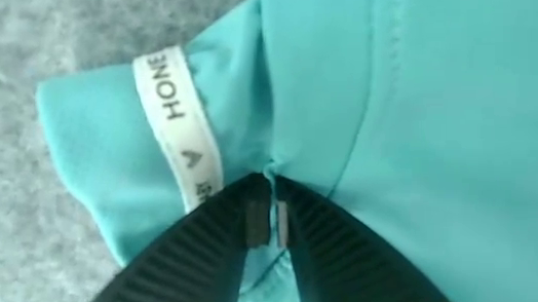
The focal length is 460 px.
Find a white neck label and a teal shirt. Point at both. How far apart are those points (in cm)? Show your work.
White neck label: at (181, 123), depth: about 9.8 cm
Teal shirt: at (453, 66), depth: about 9.9 cm
Offset in the image plane: about 5.9 cm
Depth offset = 9.9 - 9.8 = 0.1 cm
Total distance = sqrt(offset in the image plane^2 + depth offset^2) = sqrt(5.9^2 + 0.1^2) = 5.9 cm
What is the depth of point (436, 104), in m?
0.104
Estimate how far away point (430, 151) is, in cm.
11.1
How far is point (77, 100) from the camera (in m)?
0.093
